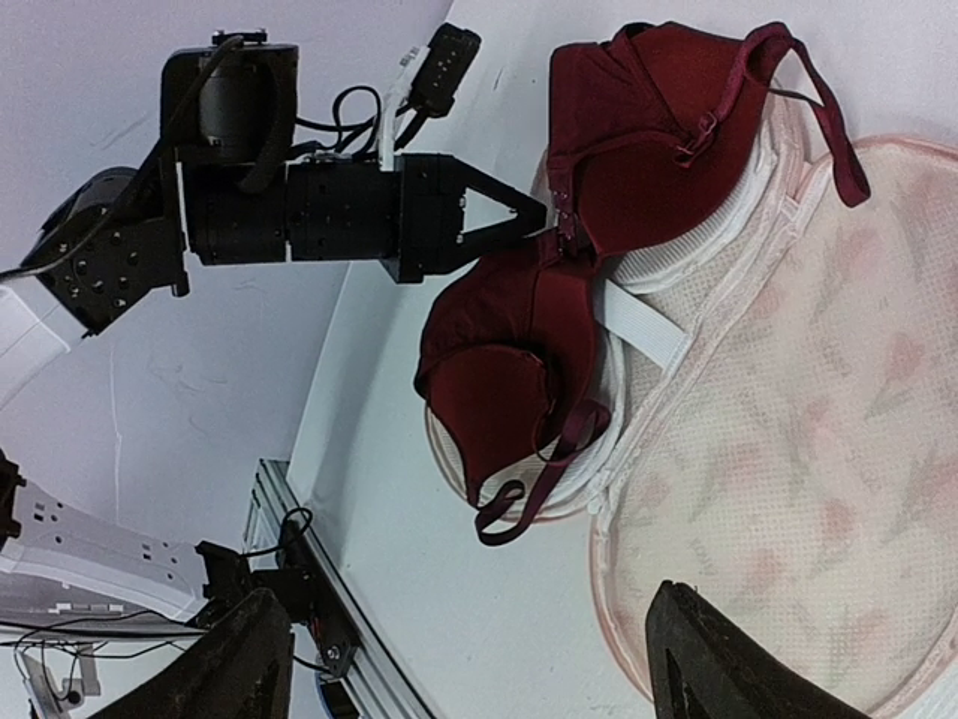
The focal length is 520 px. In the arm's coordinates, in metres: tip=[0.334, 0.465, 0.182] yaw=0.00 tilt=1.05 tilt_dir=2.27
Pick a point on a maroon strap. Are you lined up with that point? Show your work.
Maroon strap: pixel (590, 412)
Going straight down, the gripper lands at: (757, 532)
Gap right in the image ≈ -0.077 m
Gap up in the image ≈ 0.068 m
Image right, in the arm's axes = (cos(yaw), sin(yaw)) = (cos(0.00), sin(0.00)) = (1.000, 0.000)
Image up, in the arm's axes = (-sin(yaw), cos(yaw)) = (0.000, 1.000)
Move = gap right × image right + gap up × image up = -0.077 × (1.000, 0.000) + 0.068 × (0.000, 1.000) = (-0.077, 0.068) m
Goal = tip + move = (0.334, 0.465) + (-0.077, 0.068) = (0.257, 0.533) m
Distance to move = √((-0.077)² + 0.068²) = 0.103 m
Lined up (within 0.02 m)? 0.103 ≥ 0.02, so no
